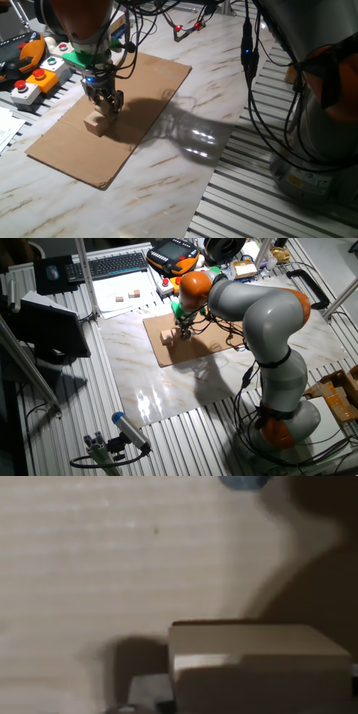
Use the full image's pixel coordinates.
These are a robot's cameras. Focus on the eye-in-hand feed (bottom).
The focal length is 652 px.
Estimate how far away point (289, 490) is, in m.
0.237
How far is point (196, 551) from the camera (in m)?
0.241
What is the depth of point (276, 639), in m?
0.187
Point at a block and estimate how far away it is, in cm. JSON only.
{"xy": [257, 665], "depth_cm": 16.5}
